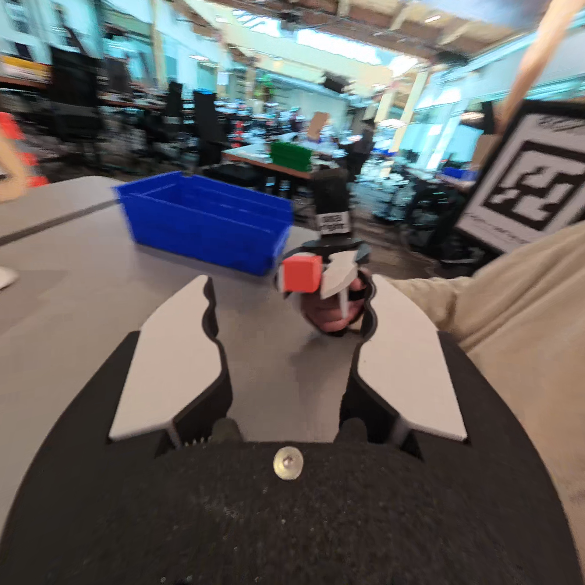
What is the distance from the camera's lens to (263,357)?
12.76 inches

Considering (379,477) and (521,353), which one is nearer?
(379,477)

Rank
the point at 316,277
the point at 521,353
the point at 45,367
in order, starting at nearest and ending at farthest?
the point at 316,277
the point at 45,367
the point at 521,353

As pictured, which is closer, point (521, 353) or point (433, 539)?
point (433, 539)

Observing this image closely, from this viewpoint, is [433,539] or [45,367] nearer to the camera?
[433,539]

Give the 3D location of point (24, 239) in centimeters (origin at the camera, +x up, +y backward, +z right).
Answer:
(9.0, -41.5, -45.4)

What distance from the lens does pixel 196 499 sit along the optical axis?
0.044 metres

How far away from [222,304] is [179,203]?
36.5 centimetres

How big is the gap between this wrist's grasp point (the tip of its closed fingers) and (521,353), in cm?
33.4

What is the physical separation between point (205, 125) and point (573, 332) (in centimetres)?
252.0

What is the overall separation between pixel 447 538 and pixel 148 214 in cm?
51.0

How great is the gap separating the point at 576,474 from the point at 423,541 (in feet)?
1.059

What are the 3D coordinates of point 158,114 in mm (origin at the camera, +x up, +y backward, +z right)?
(2284, -3153, -1720)

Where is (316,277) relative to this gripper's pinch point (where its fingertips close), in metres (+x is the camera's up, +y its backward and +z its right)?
(0.003, -0.052, 0.020)

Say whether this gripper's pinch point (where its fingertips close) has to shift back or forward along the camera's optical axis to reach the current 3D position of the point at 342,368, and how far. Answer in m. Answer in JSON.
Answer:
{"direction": "forward", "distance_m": 0.195}

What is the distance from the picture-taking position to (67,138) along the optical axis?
7.174ft

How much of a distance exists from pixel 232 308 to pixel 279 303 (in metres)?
0.081

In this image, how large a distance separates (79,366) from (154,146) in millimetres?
4389

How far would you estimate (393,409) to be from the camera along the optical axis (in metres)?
0.063

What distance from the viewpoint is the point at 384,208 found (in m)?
4.513

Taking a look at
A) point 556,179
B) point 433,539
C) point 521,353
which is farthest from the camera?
point 556,179

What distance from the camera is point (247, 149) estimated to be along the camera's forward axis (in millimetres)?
1892

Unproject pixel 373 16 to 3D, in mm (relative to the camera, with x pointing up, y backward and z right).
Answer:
(5492, -4886, 1610)

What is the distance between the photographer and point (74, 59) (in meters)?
1.970

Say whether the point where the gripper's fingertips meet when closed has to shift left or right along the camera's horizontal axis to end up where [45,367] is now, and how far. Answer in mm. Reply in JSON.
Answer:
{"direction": "left", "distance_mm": 254}

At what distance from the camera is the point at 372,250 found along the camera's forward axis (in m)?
2.692

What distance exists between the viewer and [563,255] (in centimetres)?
32.6
